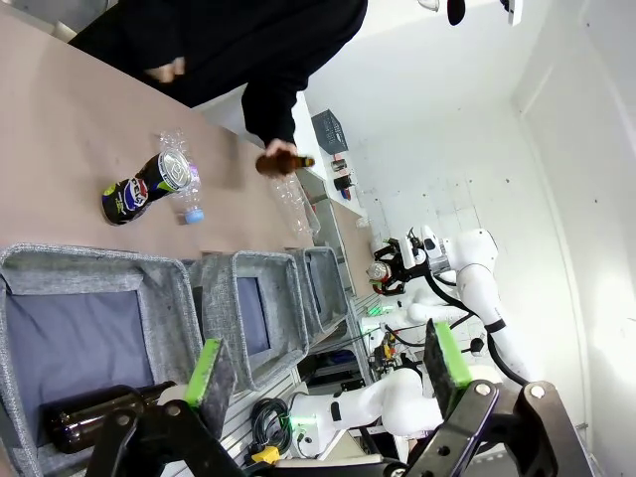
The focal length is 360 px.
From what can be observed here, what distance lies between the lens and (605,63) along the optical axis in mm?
1407

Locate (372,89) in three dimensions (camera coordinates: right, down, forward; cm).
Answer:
(41.6, -119.5, 260.6)

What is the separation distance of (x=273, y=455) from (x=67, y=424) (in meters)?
0.630

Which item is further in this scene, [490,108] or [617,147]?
[490,108]

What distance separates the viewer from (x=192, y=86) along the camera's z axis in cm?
71.1

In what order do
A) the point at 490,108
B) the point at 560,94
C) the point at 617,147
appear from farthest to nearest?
the point at 490,108 → the point at 560,94 → the point at 617,147

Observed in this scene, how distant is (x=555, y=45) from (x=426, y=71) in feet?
3.346

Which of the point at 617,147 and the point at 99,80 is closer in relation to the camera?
the point at 99,80

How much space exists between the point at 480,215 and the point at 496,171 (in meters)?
0.475

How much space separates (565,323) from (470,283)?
3.112 meters

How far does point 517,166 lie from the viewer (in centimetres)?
317.0

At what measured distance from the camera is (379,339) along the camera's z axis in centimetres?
206.5

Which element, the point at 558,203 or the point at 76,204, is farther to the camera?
the point at 558,203

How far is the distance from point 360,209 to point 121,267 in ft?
7.971

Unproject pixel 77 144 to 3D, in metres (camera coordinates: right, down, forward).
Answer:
(-0.331, -0.136, 0.403)

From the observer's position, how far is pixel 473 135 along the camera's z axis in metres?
3.311

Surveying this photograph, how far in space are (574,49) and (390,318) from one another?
7.043 feet

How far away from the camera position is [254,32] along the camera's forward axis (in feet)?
2.121

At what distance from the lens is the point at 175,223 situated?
1.912 ft

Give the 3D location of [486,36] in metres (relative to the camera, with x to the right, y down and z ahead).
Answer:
(1.156, -1.430, 2.004)

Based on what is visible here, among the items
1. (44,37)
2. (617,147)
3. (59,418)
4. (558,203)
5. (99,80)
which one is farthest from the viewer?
(558,203)

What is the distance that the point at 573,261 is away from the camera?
2.899 meters

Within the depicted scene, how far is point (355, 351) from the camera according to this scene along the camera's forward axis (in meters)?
2.032
